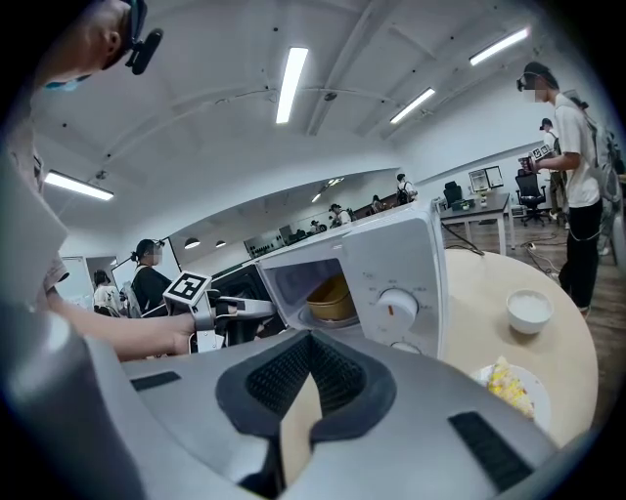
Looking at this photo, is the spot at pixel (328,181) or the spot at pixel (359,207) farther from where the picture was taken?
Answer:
the spot at pixel (359,207)
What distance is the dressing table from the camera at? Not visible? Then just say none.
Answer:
none
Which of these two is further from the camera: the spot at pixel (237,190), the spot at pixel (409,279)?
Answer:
the spot at pixel (237,190)
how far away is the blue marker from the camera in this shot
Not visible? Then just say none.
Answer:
none
